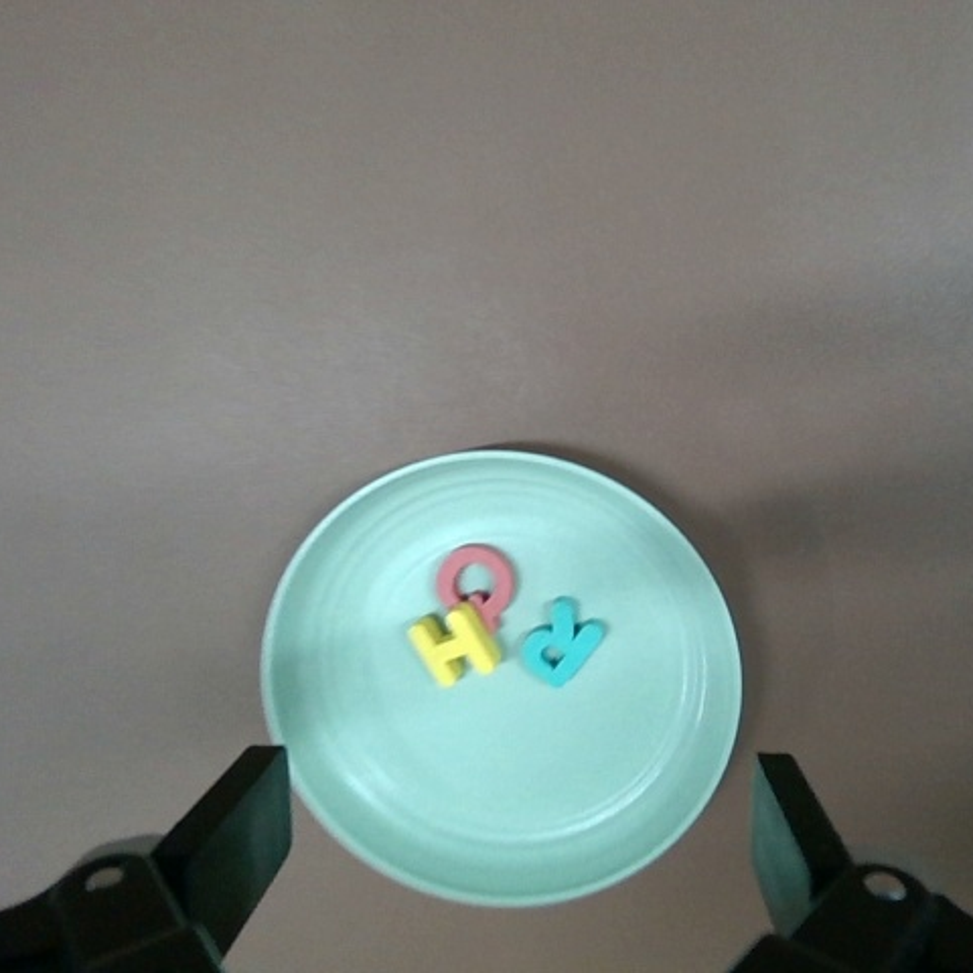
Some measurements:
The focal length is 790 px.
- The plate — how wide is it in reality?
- 200 millimetres or so.
